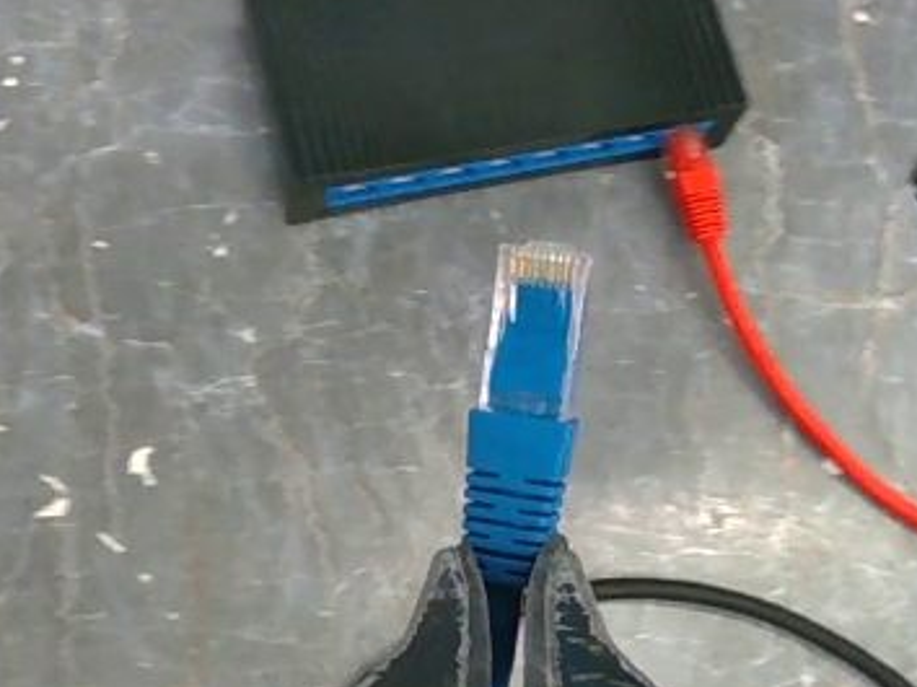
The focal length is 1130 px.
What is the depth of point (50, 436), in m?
0.302
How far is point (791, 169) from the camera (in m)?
0.366
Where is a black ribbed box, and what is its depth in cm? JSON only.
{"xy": [490, 63], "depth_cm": 32.4}
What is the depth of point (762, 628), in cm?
33.1
